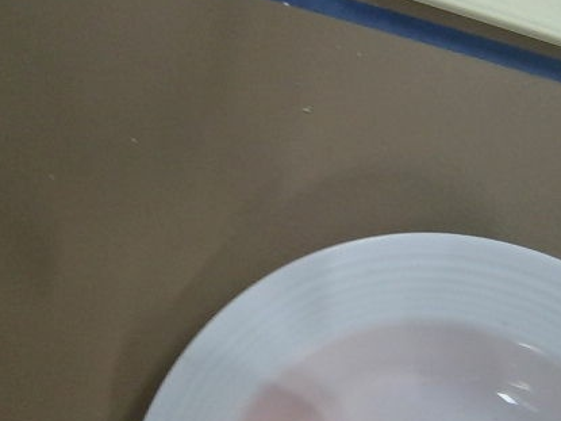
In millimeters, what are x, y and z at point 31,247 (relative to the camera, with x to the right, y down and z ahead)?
(-101, 15, 258)

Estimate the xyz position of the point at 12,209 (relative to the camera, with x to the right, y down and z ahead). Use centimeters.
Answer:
(-10.9, -0.1, 25.8)

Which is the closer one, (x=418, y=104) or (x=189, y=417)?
(x=189, y=417)

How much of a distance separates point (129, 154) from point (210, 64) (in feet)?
0.17

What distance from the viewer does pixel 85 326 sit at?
0.848 feet

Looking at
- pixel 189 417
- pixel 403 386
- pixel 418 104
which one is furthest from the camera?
pixel 418 104

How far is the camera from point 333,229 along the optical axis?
0.27m

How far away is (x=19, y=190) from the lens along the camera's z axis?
25.8 cm

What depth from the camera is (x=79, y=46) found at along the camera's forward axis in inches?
10.29

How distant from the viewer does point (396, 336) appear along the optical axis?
240 mm

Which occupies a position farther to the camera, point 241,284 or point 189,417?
point 241,284

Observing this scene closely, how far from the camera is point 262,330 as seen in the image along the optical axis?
0.766ft

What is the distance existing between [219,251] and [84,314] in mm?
61

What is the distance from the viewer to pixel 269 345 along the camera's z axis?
23.4 cm

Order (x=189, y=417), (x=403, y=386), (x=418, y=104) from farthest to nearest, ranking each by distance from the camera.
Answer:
(x=418, y=104) > (x=403, y=386) > (x=189, y=417)

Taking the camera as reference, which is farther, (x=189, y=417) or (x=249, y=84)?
(x=249, y=84)

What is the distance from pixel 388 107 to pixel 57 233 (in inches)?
5.86

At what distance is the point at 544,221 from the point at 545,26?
3.33 inches

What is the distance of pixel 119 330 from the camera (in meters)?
0.26

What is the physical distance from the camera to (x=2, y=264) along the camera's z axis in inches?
10.10

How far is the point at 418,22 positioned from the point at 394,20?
0.036 ft

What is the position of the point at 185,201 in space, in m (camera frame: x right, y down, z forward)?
(-0.040, -0.004, 0.264)
